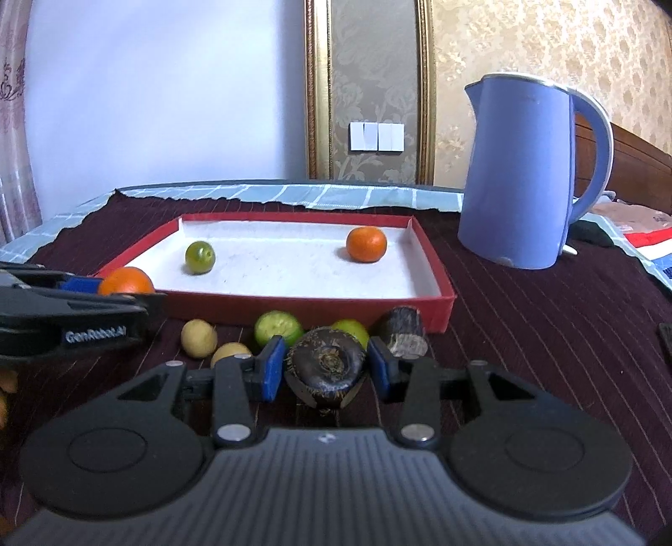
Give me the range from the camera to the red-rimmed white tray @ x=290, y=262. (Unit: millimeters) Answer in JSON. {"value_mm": 341}
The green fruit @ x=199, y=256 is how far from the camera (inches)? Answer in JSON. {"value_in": 12.1}
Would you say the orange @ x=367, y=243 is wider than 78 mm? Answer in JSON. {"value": false}
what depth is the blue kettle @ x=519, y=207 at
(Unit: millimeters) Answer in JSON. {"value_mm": 306}
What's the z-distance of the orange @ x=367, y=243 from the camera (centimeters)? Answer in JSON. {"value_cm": 32.2}
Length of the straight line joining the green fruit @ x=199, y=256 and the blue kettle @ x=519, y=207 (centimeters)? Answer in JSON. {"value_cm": 35.7}
